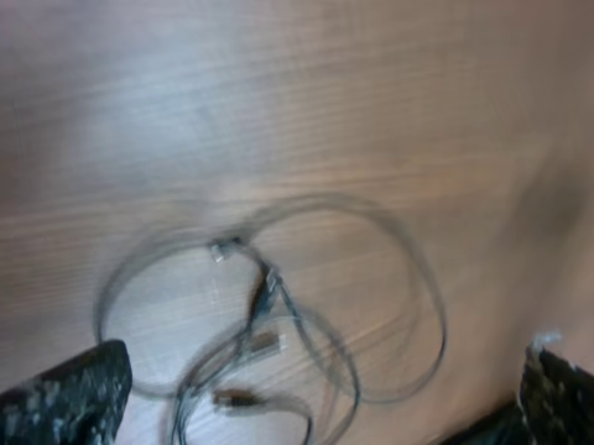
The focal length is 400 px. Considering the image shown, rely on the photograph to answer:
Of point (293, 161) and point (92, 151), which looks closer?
point (92, 151)

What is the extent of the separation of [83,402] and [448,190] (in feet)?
1.30

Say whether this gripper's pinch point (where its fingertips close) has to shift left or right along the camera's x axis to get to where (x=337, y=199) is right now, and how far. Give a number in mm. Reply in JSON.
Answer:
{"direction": "right", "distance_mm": 29}

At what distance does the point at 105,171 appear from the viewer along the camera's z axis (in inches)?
11.15

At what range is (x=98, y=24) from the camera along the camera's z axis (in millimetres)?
265

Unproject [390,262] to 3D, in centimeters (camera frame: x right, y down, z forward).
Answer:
(9.5, 4.1, 40.2)

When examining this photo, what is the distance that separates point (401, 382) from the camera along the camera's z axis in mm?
443

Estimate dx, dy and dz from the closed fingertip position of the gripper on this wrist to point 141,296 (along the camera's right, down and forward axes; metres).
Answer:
(-0.122, 0.021, 0.214)

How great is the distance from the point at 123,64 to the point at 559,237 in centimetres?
54.7

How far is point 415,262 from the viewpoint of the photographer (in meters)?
0.42

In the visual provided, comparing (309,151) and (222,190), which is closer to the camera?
(222,190)

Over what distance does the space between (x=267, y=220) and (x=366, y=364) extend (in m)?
0.20

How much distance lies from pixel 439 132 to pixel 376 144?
0.255ft

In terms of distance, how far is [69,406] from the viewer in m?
0.08

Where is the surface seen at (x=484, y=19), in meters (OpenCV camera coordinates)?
(0.190, -0.207, 0.390)

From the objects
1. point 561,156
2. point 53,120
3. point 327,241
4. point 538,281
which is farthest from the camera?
point 538,281

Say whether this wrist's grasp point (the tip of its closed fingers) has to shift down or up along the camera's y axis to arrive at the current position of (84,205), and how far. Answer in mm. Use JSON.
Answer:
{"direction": "up", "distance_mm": 45}

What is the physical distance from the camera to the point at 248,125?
316 millimetres

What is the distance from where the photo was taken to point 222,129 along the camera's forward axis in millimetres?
309

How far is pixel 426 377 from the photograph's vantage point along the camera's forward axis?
45.9cm

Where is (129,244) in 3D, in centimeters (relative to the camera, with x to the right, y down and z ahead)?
(-11.9, 1.6, 29.9)

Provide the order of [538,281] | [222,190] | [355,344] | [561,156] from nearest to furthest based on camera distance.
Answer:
1. [222,190]
2. [355,344]
3. [561,156]
4. [538,281]

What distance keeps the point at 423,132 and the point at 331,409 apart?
0.29m

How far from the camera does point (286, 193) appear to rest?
340 mm

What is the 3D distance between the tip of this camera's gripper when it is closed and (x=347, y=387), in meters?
0.35

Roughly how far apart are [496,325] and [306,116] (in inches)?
14.58

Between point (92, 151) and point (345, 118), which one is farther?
point (345, 118)
